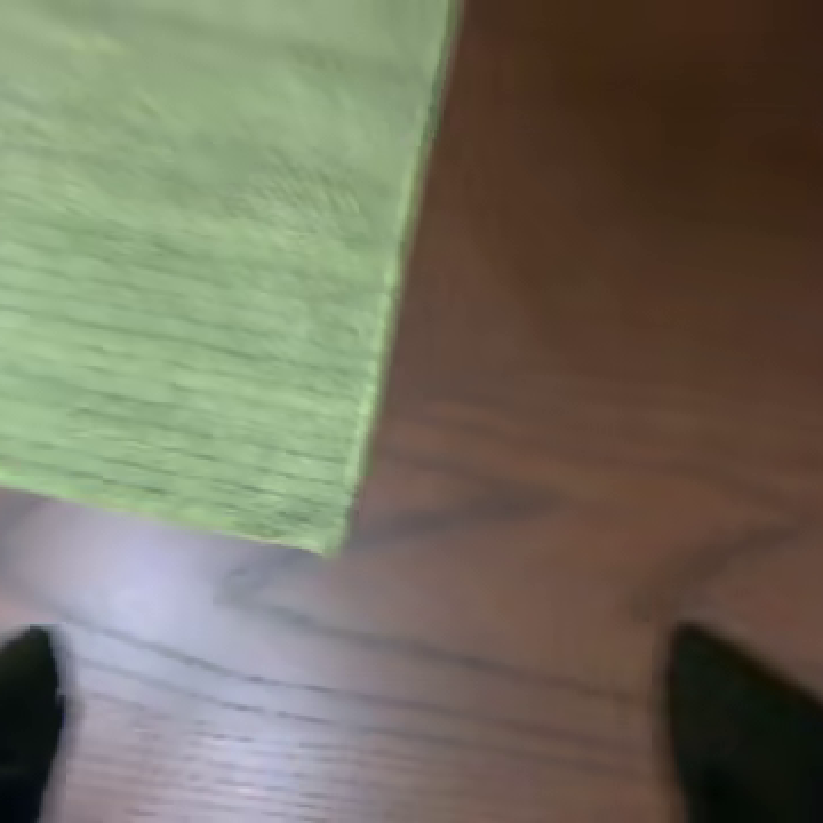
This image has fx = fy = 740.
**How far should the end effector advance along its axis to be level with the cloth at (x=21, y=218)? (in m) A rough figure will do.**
0.18 metres

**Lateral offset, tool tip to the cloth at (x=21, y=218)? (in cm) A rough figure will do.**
11 centimetres left

